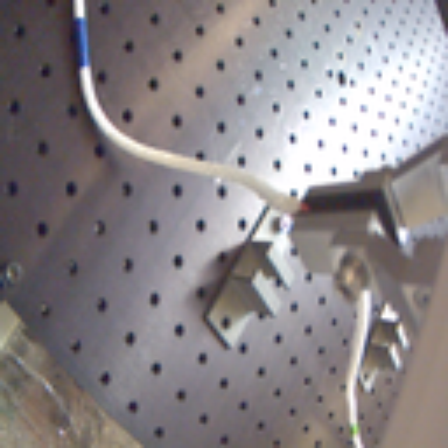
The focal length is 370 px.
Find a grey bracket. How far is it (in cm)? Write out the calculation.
Position in the image: (243, 302)
Edges: (235, 270), (275, 292)
Size in pixels = sqrt((275 - 235)^2 + (292 - 270)^2) = 46 px
Physical size: about 3.0 cm
Distance = focal length * physical size / size in pixels = 370 * 3.0 / 46 = 24.1 cm
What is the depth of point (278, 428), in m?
0.292
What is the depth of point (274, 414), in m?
0.290
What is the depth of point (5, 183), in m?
0.179
